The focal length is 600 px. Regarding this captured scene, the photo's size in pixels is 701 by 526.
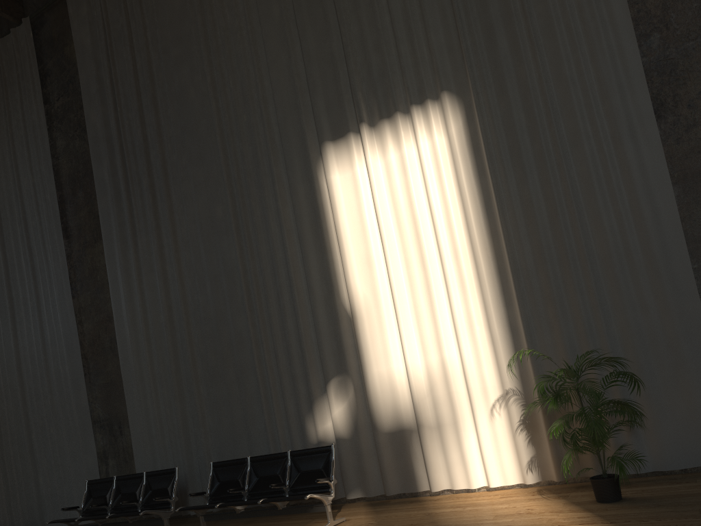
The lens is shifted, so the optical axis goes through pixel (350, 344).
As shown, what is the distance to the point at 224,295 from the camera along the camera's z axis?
8294 millimetres

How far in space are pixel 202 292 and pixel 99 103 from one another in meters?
3.68

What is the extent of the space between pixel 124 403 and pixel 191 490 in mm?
1986

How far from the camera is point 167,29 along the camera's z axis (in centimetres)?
875

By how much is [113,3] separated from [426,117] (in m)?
5.80

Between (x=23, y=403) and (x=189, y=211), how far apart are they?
4.81m

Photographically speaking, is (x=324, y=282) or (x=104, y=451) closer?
(x=324, y=282)

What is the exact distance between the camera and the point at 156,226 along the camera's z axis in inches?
349

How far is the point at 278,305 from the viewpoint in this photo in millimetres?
7870

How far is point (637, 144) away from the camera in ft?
19.0

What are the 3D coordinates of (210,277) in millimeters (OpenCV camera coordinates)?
(-1949, -928, 8374)

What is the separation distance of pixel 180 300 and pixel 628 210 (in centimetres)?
587

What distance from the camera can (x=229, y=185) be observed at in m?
8.19

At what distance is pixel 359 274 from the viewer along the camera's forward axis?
7278mm

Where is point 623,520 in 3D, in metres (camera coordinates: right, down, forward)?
(2.09, 1.35, 4.61)

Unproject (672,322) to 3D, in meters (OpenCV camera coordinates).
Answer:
(3.03, -0.21, 5.67)

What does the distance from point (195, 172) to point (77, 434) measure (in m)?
4.72

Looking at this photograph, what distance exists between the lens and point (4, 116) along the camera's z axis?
10.6 metres

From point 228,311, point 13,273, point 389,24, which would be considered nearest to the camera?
point 389,24

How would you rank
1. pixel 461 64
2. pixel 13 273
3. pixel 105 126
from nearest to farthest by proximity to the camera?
pixel 461 64 < pixel 105 126 < pixel 13 273

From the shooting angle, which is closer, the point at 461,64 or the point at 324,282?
the point at 461,64

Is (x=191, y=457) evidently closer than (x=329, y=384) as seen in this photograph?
No

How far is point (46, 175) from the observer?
10.1m
